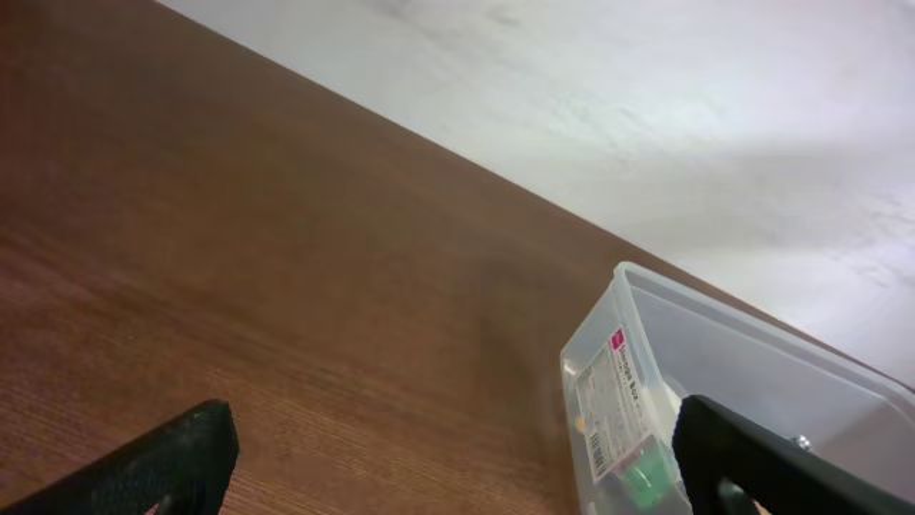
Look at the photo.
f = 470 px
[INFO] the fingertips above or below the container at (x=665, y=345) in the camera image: below
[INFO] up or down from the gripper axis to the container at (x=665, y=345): down
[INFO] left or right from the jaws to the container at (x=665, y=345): right
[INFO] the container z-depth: 0.387 m
